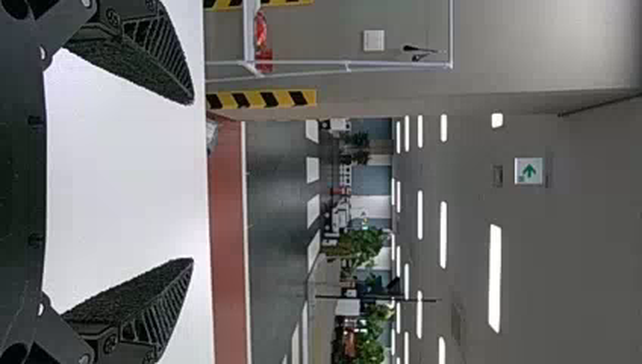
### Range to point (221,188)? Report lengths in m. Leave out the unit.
2.60

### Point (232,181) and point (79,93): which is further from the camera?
point (232,181)

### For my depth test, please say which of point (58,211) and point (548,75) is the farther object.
point (548,75)

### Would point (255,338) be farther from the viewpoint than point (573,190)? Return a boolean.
True

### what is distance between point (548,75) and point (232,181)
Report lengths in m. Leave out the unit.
2.37

